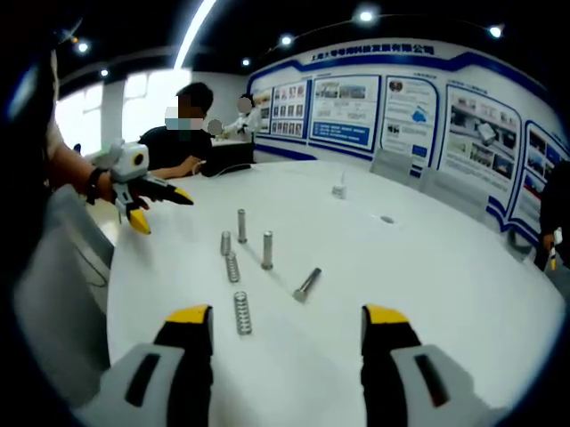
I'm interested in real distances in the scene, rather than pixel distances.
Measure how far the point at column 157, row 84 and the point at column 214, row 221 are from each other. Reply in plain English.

Estimated: 477.7 centimetres.

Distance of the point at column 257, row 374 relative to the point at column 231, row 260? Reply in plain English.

Straight line: 16.8 centimetres.

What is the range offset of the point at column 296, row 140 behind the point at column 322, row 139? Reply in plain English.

49.4 centimetres more distance.

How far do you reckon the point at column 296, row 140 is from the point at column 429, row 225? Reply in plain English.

It comes to 312.6 centimetres.

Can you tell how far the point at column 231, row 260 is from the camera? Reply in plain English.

I'd estimate 26.0 centimetres.

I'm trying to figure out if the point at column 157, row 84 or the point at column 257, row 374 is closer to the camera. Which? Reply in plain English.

The closer one is the point at column 257, row 374.

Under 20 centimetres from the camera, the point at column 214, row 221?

no

